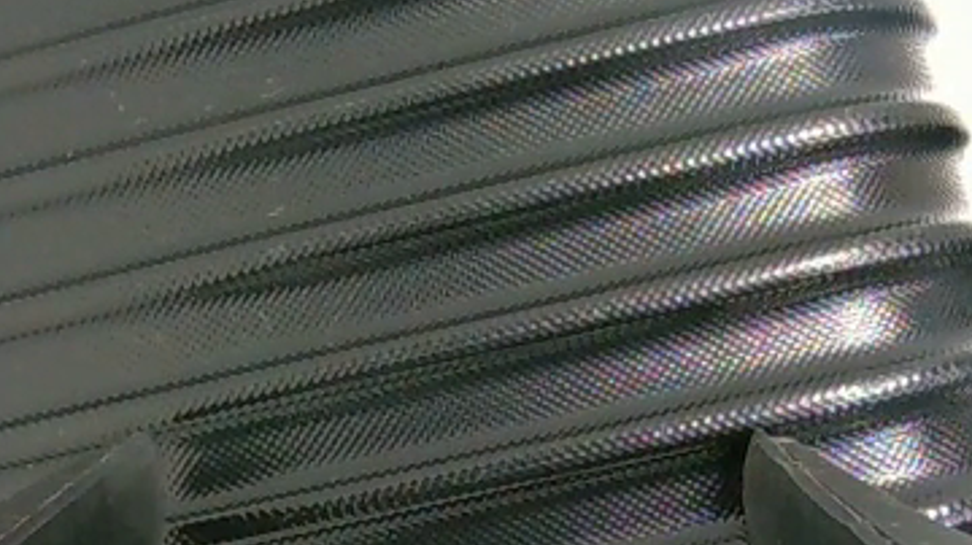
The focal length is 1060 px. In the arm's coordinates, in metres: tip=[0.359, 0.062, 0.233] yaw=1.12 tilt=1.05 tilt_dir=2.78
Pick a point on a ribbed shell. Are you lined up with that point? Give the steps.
Ribbed shell: pixel (325, 168)
Going straight down, the gripper lands at: (463, 465)
Gap right in the image ≈ -0.022 m
Gap up in the image ≈ 0.048 m
Image right, in the arm's axes = (cos(yaw), sin(yaw)) = (cos(1.12), sin(1.12)) = (0.436, 0.900)
Image up, in the arm's axes = (-sin(yaw), cos(yaw)) = (-0.900, 0.436)
Move = gap right × image right + gap up × image up = -0.022 × (0.436, 0.900) + 0.048 × (-0.900, 0.436) = (-0.053, 0.001) m
New position = tip + move = (0.359, 0.062) + (-0.053, 0.001) = (0.306, 0.063) m
Distance to move = √((-0.053)² + 0.001²) = 0.053 m
Lined up (within 0.02 m)? 0.053 ≥ 0.02, so no
